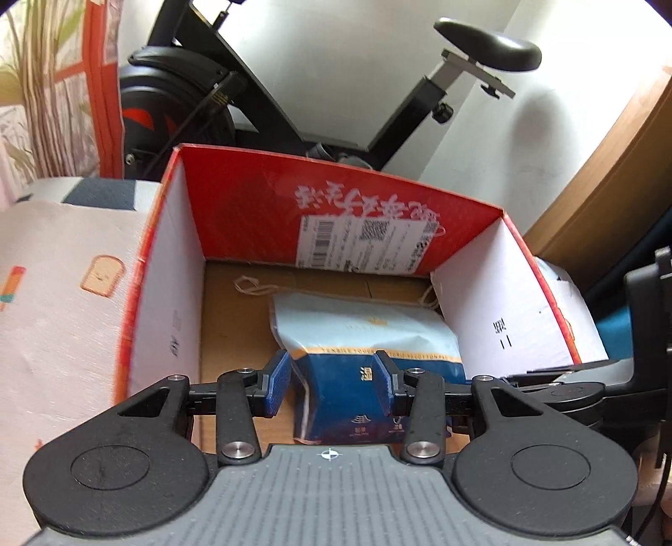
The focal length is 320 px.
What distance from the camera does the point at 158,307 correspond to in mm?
143

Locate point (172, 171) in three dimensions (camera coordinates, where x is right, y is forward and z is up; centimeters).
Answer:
(-9.8, 16.8, 6.8)

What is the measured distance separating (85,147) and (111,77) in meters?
0.137

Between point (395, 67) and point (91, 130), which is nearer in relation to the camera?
point (91, 130)

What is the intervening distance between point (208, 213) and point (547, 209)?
24.34 inches

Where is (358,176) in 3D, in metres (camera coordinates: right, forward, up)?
(0.021, 0.227, 0.079)

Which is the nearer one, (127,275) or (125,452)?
(125,452)

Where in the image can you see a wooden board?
(609, 181)

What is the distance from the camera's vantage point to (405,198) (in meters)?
0.251

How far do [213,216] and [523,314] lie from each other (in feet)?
0.915

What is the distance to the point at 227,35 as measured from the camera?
64.3 centimetres

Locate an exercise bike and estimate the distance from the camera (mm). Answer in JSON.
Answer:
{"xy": [258, 87], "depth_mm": 563}

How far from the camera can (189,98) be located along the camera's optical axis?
0.533 meters

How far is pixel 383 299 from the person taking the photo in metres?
0.313

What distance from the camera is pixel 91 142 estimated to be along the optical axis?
0.373 m

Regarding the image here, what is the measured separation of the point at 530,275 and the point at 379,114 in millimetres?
819

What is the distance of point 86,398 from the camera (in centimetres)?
17.4

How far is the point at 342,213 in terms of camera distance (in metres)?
0.253

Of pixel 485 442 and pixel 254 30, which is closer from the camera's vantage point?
pixel 485 442

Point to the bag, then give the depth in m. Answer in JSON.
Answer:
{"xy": [361, 332], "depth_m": 0.234}
